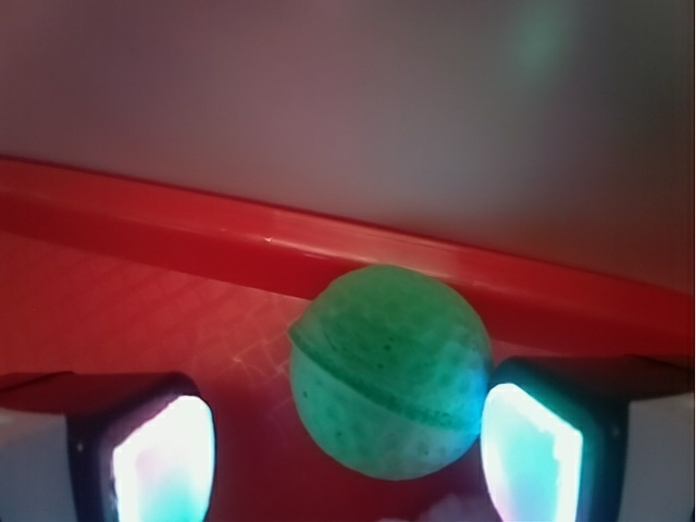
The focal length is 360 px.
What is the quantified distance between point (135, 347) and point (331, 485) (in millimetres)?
65

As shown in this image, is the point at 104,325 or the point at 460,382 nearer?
the point at 460,382

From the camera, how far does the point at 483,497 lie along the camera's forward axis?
0.281 ft

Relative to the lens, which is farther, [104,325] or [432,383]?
[104,325]

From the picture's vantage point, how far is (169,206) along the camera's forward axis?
9.4 centimetres

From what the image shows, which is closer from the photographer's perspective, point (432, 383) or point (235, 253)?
point (432, 383)

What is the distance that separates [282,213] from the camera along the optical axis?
9.3cm

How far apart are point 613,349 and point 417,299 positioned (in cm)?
6.3

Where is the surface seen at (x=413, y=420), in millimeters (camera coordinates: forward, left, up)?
(70, -16, -30)

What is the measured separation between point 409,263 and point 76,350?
0.314ft

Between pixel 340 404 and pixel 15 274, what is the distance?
0.355ft

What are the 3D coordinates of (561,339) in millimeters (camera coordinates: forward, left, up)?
(93, -62, -20)

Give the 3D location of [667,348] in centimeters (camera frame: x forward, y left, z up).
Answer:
(8.6, -8.9, -2.2)

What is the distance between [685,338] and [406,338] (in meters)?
0.077

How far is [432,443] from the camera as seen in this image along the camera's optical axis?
0.071m

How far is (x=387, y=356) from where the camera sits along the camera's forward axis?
0.071 m

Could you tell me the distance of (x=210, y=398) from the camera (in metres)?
0.095

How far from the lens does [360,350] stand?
0.237ft

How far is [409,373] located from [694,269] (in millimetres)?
78

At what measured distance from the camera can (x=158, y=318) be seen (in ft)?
0.330

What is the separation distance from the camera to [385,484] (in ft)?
0.290
